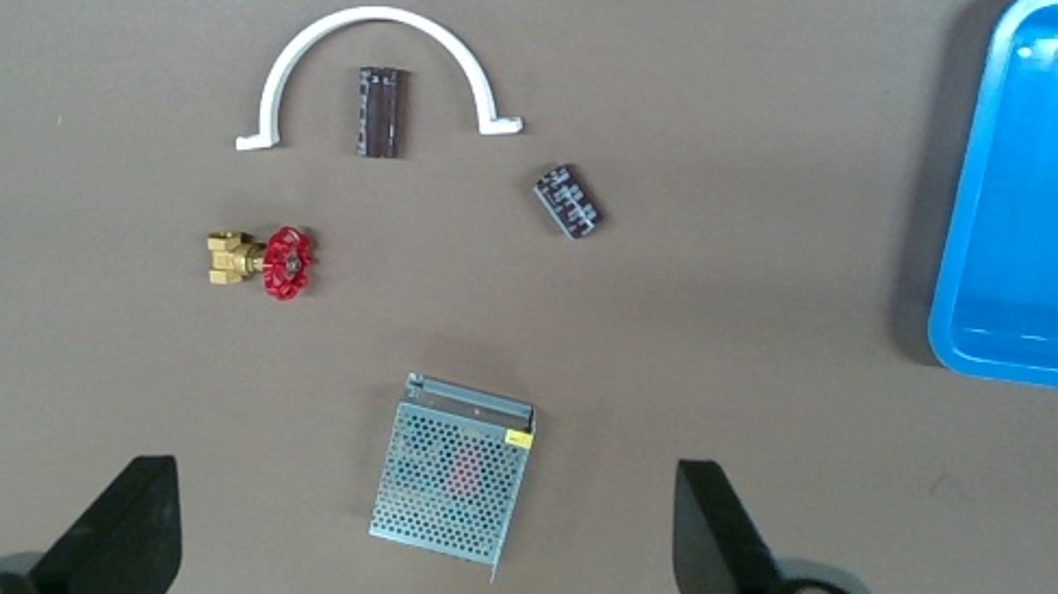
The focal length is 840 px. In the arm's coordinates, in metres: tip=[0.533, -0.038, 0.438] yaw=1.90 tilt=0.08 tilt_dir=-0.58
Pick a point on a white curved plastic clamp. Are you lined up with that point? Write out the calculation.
White curved plastic clamp: at (488, 124)
Spot straight below the gripper: (505, 190)
Gap right in the image ≈ -0.008 m
Gap up in the image ≈ 0.049 m
Image right, in the arm's axes = (cos(yaw), sin(yaw)) = (cos(1.90), sin(1.90)) = (-0.323, 0.946)
Image up, in the arm's axes = (-sin(yaw), cos(yaw)) = (-0.946, -0.323)
Move = gap right × image right + gap up × image up = -0.008 × (-0.323, 0.946) + 0.049 × (-0.946, -0.323) = (-0.044, -0.023) m
Goal = tip + move = (0.533, -0.038) + (-0.044, -0.023) = (0.489, -0.061) m
Length of the move = √((-0.044)² + (-0.023)²) = 0.050 m
Lined up (within 0.02 m)? 0.050 ≥ 0.02, so no
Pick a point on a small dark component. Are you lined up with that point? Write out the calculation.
Small dark component: at (382, 83)
Spot straight below the gripper: (505, 190)
Gap right in the image ≈ -0.081 m
Gap up in the image ≈ 0.078 m
Image right, in the arm's axes = (cos(yaw), sin(yaw)) = (cos(1.90), sin(1.90)) = (-0.323, 0.946)
Image up, in the arm's axes = (-sin(yaw), cos(yaw)) = (-0.946, -0.323)
Move = gap right × image right + gap up × image up = -0.081 × (-0.323, 0.946) + 0.078 × (-0.946, -0.323) = (-0.048, -0.102) m
Goal = tip + move = (0.533, -0.038) + (-0.048, -0.102) = (0.485, -0.140) m
Length of the move = √((-0.048)² + (-0.102)²) = 0.113 m
Lined up (within 0.02 m)? 0.113 ≥ 0.02, so no
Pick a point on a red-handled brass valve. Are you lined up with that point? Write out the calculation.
Red-handled brass valve: at (282, 261)
Spot straight below the gripper: (505, 190)
Gap right in the image ≈ -0.154 m
Gap up in the image ≈ -0.042 m
Image right, in the arm's axes = (cos(yaw), sin(yaw)) = (cos(1.90), sin(1.90)) = (-0.323, 0.946)
Image up, in the arm's axes = (-sin(yaw), cos(yaw)) = (-0.946, -0.323)
Move = gap right × image right + gap up × image up = -0.154 × (-0.323, 0.946) + (-0.042) × (-0.946, -0.323) = (0.089, -0.132) m
Goal = tip + move = (0.533, -0.038) + (0.089, -0.132) = (0.622, -0.170) m
Length of the move = √(0.089² + (-0.132)²) = 0.159 m
Lined up (within 0.02 m)? 0.159 ≥ 0.02, so no
